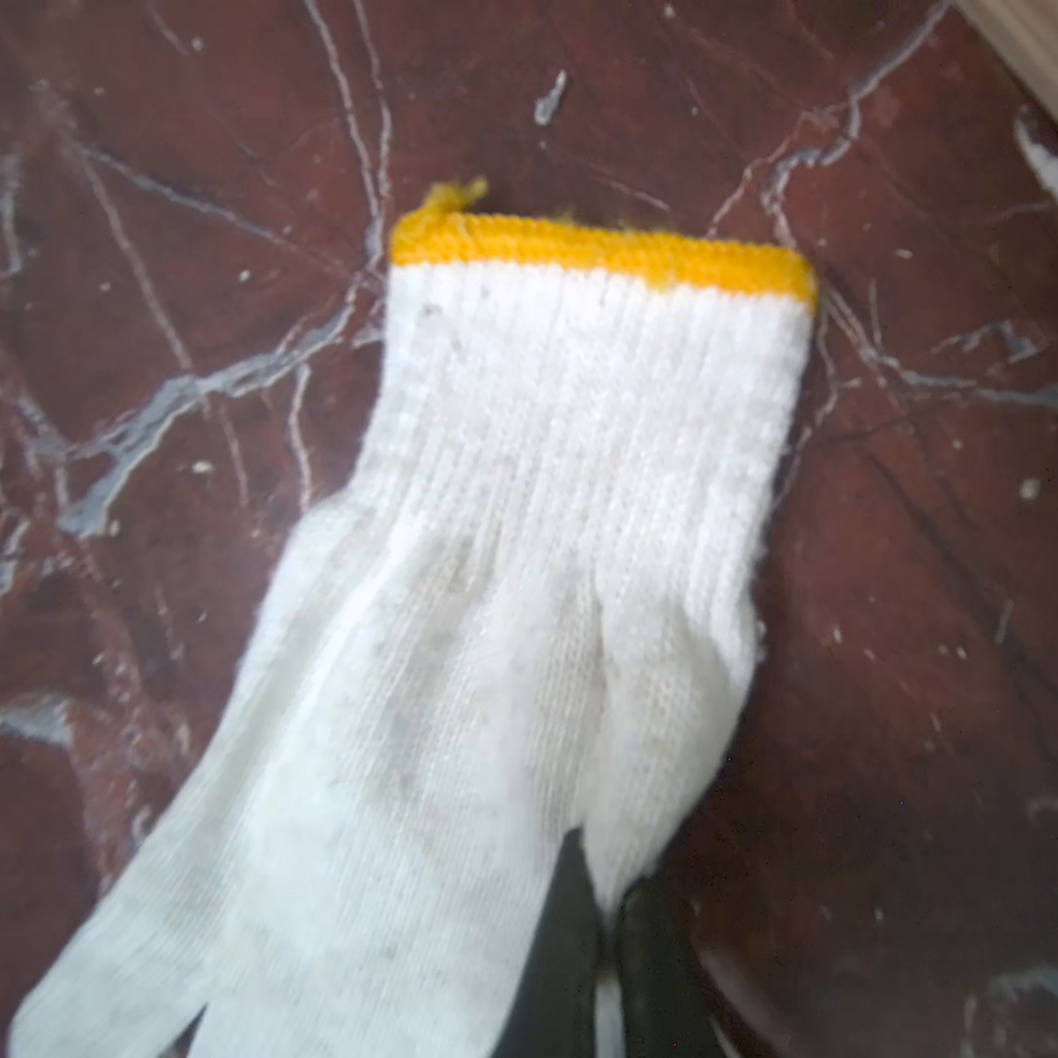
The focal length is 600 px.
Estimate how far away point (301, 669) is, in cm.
10.7
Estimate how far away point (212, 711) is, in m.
0.119
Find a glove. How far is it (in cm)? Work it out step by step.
Location: (496, 674)
Opposite edges: (269, 590), (698, 797)
Size in pixels = sqrt((698 - 269)^2 + (797 - 590)^2) = 476 px
True size ≈ 8.2 cm
Depth = focal length * true size / size in pixels = 600 * 8.2 / 476 = 10.3 cm
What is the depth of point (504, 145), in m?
0.109
